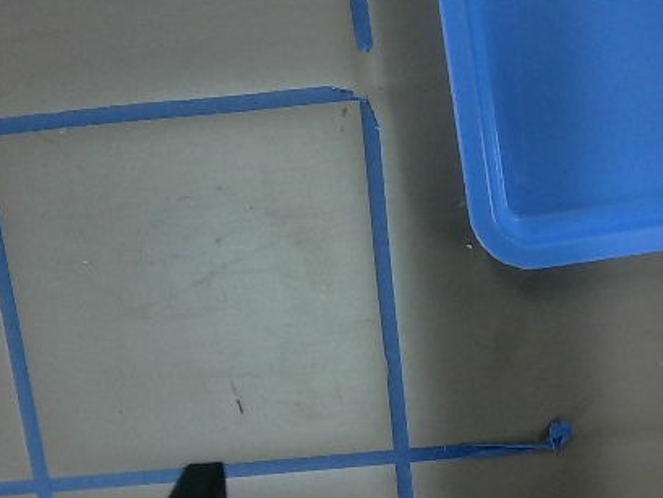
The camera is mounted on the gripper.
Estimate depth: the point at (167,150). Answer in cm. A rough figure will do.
47 centimetres.
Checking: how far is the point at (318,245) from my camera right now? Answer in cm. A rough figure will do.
48 centimetres.
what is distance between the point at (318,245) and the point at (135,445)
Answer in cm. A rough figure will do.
18 centimetres.
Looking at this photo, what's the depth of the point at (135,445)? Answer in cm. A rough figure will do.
52 centimetres.
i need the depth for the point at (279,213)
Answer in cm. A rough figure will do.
47 centimetres.
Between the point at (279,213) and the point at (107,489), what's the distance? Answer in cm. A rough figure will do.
22 centimetres.
